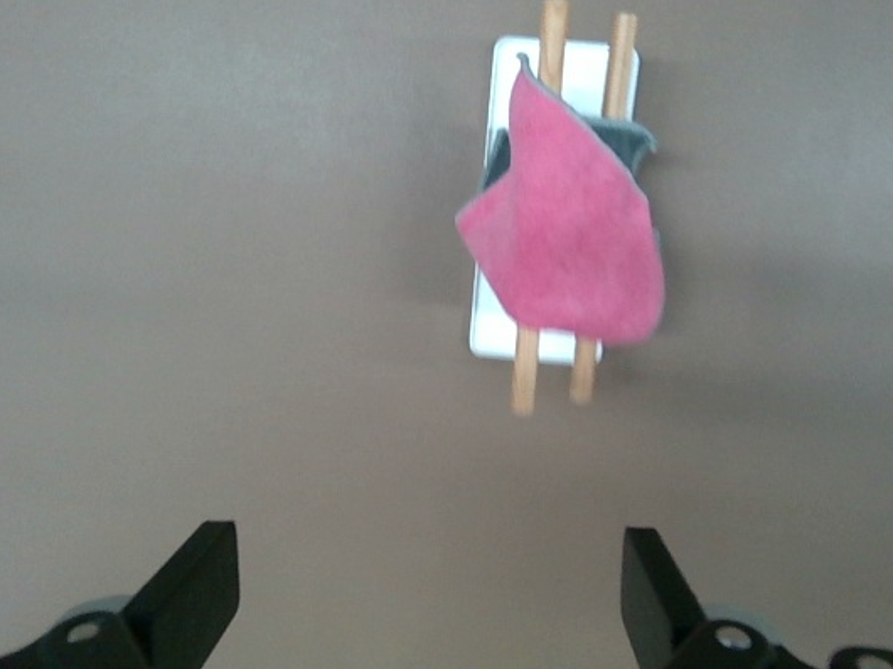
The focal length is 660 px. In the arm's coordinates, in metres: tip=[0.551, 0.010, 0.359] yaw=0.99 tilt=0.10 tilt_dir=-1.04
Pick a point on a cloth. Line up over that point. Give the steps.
Cloth: at (560, 236)
Spot straight below the gripper: (481, 312)
Error right in the image ≈ 0.051 m
Error up in the image ≈ 0.067 m
Image right, in the arm's axes = (cos(yaw), sin(yaw)) = (cos(0.99), sin(0.99)) = (0.549, 0.836)
Image up, in the arm's axes = (-sin(yaw), cos(yaw)) = (-0.836, 0.549)
Move = error right × image right + error up × image up = 0.051 × (0.549, 0.836) + 0.067 × (-0.836, 0.549) = (-0.028, 0.079) m
Target = tip + move = (0.551, 0.010) + (-0.028, 0.079) = (0.523, 0.089) m
Distance to move = √((-0.028)² + 0.079²) = 0.084 m
Already lined up (within 0.02 m)? 0.084 ≥ 0.02, so no
